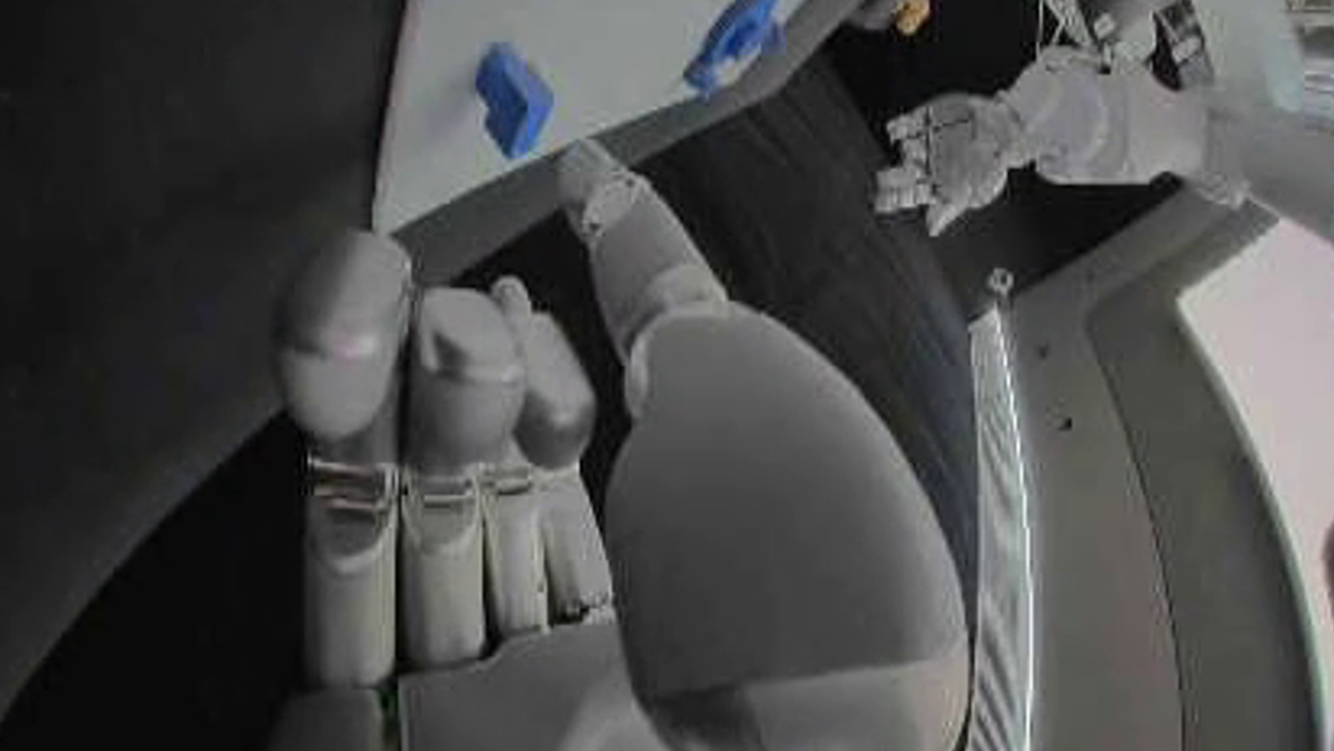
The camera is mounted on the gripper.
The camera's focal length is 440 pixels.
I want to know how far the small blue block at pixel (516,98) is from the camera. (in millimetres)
The camera is 119 mm from the small blue block at pixel (516,98).
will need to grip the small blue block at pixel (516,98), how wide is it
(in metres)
Something like 0.020 m.
